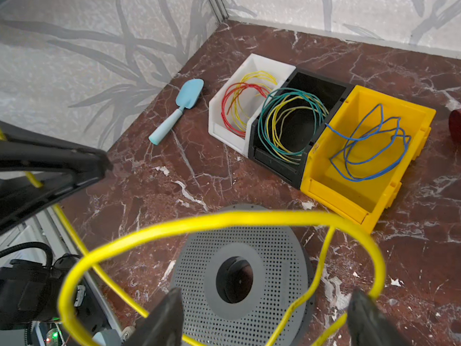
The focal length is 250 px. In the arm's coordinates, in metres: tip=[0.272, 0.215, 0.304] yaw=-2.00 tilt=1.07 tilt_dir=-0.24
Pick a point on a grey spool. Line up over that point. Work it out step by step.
Grey spool: at (221, 253)
Going straight down, the gripper lands at: (331, 320)
Offset right in the picture ≈ -0.136 m
Offset up in the picture ≈ 0.078 m
Picture right, in the arm's axes = (cos(yaw), sin(yaw)) = (cos(-2.00), sin(-2.00)) = (-0.416, -0.909)
Picture up, in the arm's axes = (-sin(yaw), cos(yaw)) = (0.909, -0.416)
Move = offset right * picture right + offset up * picture up = -0.136 * (-0.416, -0.909) + 0.078 * (0.909, -0.416) = (0.127, 0.091) m
New position = tip + move = (0.272, 0.215) + (0.127, 0.091) = (0.399, 0.306) m
Length of the move = sqrt(0.127^2 + 0.091^2) = 0.156 m
Lined up before moving (within 0.02 m)? 0.156 >= 0.02, so no
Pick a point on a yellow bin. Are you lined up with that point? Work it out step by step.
Yellow bin: at (323, 187)
Going straight down, the gripper lands at: (331, 320)
Offset right in the picture ≈ 0.018 m, after correcting for the viewing angle (in raw pixels, the point is left of the landing spot)
Offset up in the picture ≈ 0.160 m
Picture right, in the arm's axes = (cos(yaw), sin(yaw)) = (cos(-2.00), sin(-2.00)) = (-0.416, -0.909)
Picture up, in the arm's axes = (-sin(yaw), cos(yaw)) = (0.909, -0.416)
Move = offset right * picture right + offset up * picture up = 0.018 * (-0.416, -0.909) + 0.160 * (0.909, -0.416) = (0.138, -0.083) m
New position = tip + move = (0.272, 0.215) + (0.138, -0.083) = (0.410, 0.132) m
Length of the move = sqrt(0.138^2 + (-0.083)^2) = 0.161 m
Lined up (within 0.02 m)? 0.161 >= 0.02, so no
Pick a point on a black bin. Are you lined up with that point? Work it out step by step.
Black bin: at (299, 138)
Going straight down, the gripper lands at: (331, 320)
Offset right in the picture ≈ -0.016 m
Offset up in the picture ≈ 0.285 m
Picture right, in the arm's axes = (cos(yaw), sin(yaw)) = (cos(-2.00), sin(-2.00)) = (-0.416, -0.909)
Picture up, in the arm's axes = (-sin(yaw), cos(yaw)) = (0.909, -0.416)
Move = offset right * picture right + offset up * picture up = -0.016 * (-0.416, -0.909) + 0.285 * (0.909, -0.416) = (0.266, -0.104) m
New position = tip + move = (0.272, 0.215) + (0.266, -0.104) = (0.538, 0.111) m
Length of the move = sqrt(0.266^2 + (-0.104)^2) = 0.286 m
Lined up (within 0.02 m)? 0.286 >= 0.02, so no
